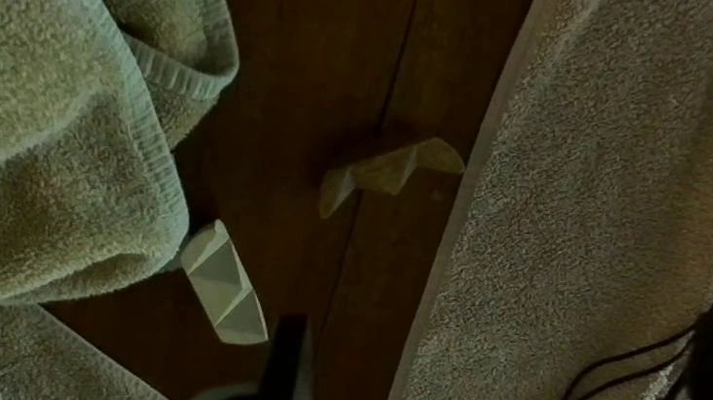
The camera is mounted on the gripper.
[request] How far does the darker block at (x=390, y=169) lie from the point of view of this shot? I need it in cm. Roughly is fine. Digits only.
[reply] 35
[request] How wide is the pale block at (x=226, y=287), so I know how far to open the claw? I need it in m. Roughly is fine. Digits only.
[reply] 0.03
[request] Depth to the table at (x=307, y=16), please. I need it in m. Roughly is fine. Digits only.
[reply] 0.33
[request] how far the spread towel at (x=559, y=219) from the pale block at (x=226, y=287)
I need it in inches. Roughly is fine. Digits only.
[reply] 7
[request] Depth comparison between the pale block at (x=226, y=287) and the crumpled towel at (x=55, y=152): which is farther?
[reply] pale block
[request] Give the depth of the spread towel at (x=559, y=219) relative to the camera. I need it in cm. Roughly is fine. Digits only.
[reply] 40
